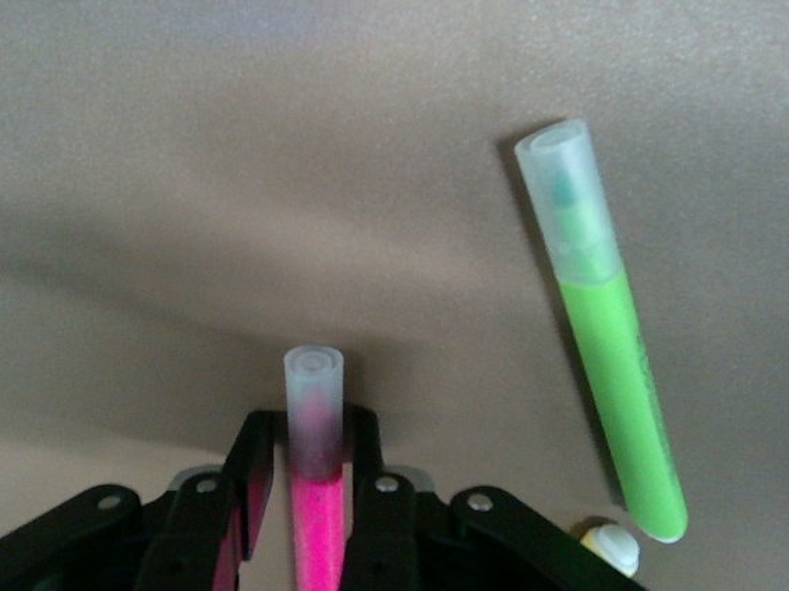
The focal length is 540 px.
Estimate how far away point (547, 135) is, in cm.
11.9
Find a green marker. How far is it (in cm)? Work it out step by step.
Location: (609, 356)
Endpoints: (576, 345), (638, 325)
Size in the image = √((638 − 576)² + (345 − 325)²) = 65 px
Actual size ≈ 1.5 cm
Depth = focal length × actual size / size in the image = 540 × 1.5 / 65 = 12.5 cm
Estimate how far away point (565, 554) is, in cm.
9.4
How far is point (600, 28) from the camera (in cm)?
11.4
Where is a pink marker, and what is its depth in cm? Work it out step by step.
Location: (317, 506)
Endpoints: (290, 468), (341, 468)
Size in the image = 341 − 290 = 51 px
Actual size ≈ 1.4 cm
Depth = focal length × actual size / size in the image = 540 × 1.4 / 51 = 14.8 cm
